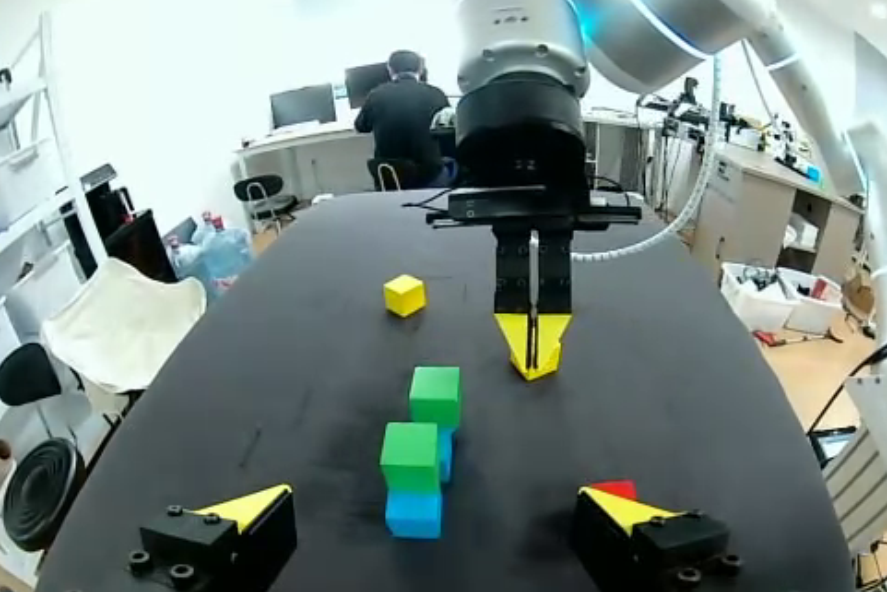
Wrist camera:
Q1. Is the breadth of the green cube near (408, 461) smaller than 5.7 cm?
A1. Yes.

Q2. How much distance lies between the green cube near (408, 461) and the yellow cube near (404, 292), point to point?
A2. 22.4 cm.

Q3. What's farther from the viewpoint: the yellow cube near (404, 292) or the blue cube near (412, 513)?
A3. The yellow cube.

